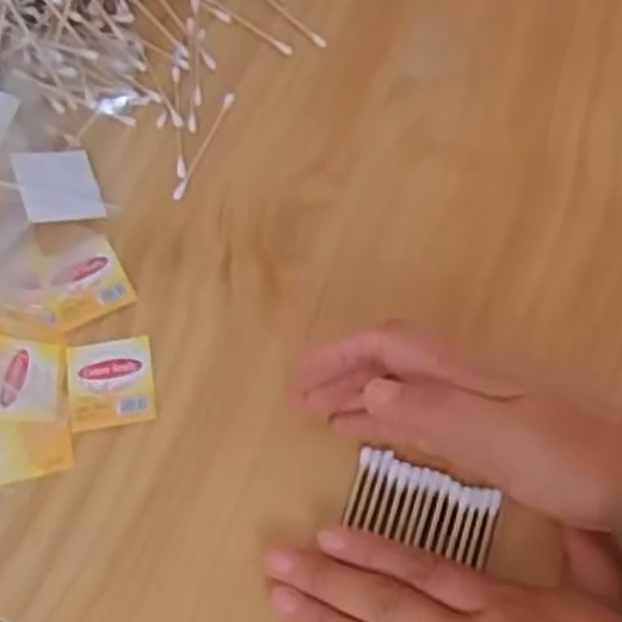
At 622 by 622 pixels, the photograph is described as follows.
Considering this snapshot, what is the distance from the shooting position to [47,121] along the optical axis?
46.0 cm

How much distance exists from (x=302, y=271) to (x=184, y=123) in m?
0.11

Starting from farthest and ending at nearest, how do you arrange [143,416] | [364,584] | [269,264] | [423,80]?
[423,80] → [269,264] → [143,416] → [364,584]

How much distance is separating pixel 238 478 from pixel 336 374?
6.5 centimetres

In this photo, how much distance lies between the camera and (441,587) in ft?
1.10

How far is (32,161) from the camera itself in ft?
1.43

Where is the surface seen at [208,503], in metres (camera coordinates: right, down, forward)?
(-0.044, 0.083, 0.370)

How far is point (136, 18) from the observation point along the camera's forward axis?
0.49 m

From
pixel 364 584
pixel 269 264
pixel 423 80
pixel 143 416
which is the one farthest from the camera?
pixel 423 80

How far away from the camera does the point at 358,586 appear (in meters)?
0.34

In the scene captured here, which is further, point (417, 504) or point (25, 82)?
point (25, 82)

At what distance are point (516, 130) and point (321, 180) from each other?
106mm

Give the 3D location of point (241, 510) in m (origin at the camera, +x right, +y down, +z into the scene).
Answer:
(-0.030, 0.085, 0.368)

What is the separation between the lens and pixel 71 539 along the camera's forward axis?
36.2 centimetres

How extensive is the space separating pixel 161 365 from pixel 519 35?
10.87 inches

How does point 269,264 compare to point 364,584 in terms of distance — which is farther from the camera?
point 269,264

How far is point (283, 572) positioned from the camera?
345 mm

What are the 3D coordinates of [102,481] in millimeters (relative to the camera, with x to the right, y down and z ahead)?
(-91, 75, 373)

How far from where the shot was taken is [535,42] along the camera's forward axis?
1.622 ft

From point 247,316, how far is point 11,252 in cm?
12.0

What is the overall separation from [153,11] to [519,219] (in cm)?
24.0

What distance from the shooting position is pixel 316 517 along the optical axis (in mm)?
365

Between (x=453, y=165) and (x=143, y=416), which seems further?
(x=453, y=165)
